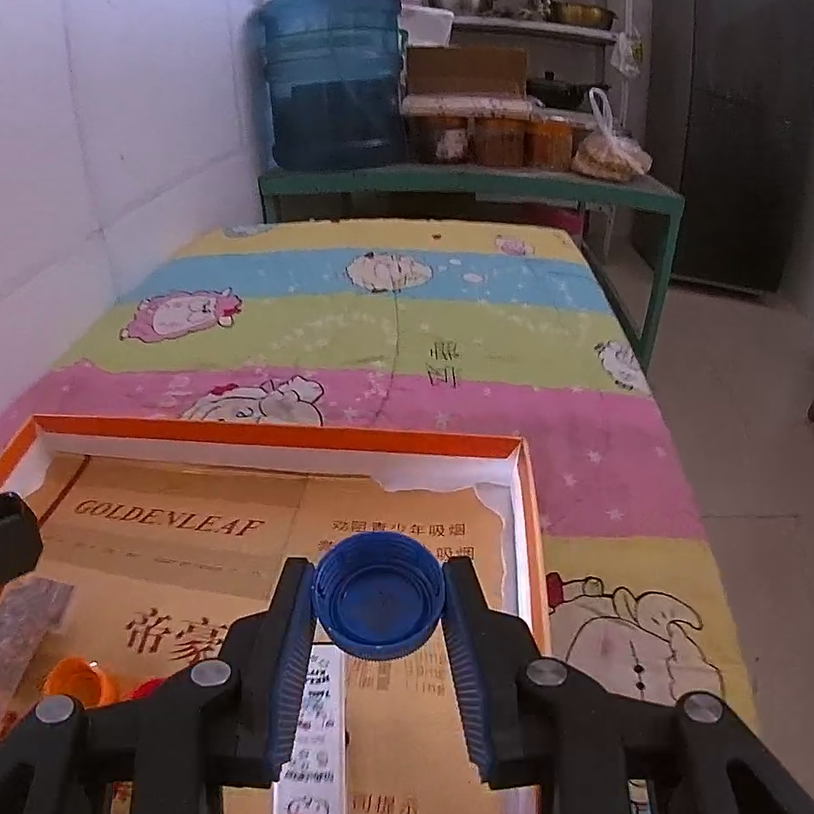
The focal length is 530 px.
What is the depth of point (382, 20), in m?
0.737
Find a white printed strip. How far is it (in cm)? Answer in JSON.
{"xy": [315, 768], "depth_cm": 15.5}
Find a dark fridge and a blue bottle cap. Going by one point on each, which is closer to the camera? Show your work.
Dark fridge: pixel (734, 114), depth: about 128.0 cm
Blue bottle cap: pixel (379, 603), depth: about 11.8 cm
Depths: 11.8 < 128.0
Closer: blue bottle cap
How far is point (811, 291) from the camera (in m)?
1.518
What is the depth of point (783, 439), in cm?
107.0
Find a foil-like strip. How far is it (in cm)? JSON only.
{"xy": [15, 631], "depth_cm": 18.2}
